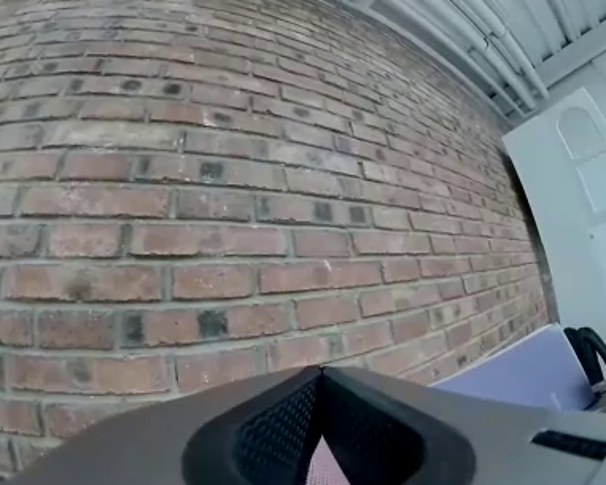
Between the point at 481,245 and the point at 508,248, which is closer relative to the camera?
the point at 481,245

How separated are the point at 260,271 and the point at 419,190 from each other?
1.563 ft

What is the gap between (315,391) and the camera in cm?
9.5

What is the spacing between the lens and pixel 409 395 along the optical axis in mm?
73

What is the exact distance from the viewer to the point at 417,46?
3.576ft

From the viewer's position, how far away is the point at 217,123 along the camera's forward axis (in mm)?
401

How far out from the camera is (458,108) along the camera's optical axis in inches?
39.15

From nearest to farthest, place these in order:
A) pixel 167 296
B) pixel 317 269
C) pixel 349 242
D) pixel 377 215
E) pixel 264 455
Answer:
pixel 264 455
pixel 167 296
pixel 317 269
pixel 349 242
pixel 377 215

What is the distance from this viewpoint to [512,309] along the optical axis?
26.04 inches

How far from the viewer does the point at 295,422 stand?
80 mm

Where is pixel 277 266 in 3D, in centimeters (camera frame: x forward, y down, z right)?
(36.9, 3.7, -4.0)

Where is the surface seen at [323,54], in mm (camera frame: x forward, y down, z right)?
(612, -562, 51)

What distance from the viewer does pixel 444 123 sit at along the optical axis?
826mm

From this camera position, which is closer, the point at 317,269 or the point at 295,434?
the point at 295,434

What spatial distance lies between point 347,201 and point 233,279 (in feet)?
0.874

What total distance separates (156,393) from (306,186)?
1.297ft

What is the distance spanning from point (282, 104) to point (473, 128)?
1.102 m

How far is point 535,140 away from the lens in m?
0.875

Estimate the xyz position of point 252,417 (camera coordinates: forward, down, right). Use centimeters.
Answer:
(6.5, 5.4, -1.7)

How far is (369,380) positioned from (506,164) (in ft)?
5.384

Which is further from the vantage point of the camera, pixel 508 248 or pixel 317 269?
pixel 508 248

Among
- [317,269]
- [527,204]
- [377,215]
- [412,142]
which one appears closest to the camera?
[317,269]

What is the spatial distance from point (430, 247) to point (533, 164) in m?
1.042
